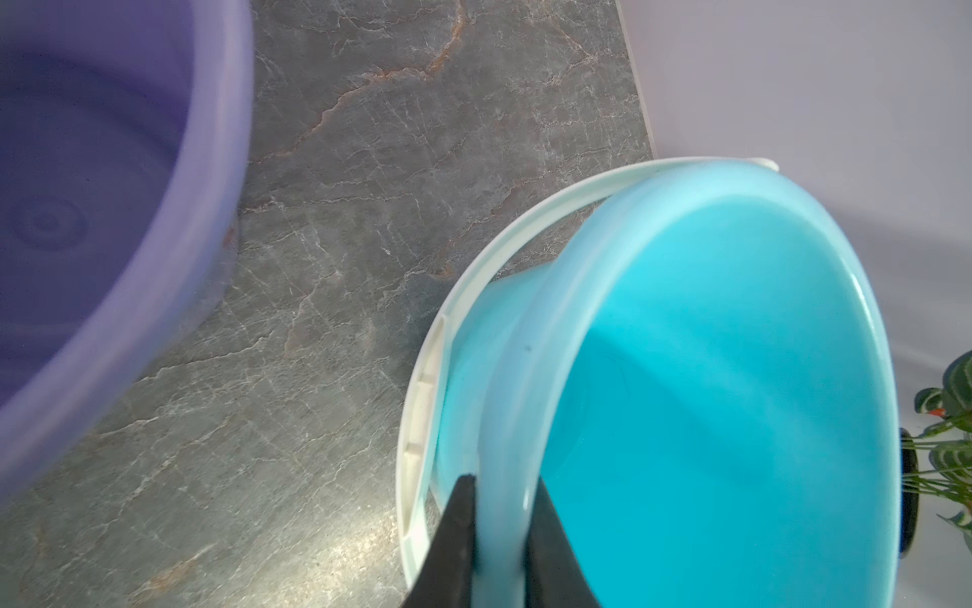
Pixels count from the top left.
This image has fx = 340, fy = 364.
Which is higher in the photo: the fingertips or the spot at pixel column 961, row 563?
The fingertips are higher in the photo.
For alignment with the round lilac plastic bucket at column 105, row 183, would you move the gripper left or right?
That's left.
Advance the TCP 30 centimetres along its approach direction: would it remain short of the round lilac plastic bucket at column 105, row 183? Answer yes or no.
no
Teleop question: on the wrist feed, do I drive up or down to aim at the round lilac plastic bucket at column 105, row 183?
Shift up.
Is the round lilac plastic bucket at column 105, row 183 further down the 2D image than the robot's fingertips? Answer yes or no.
No.
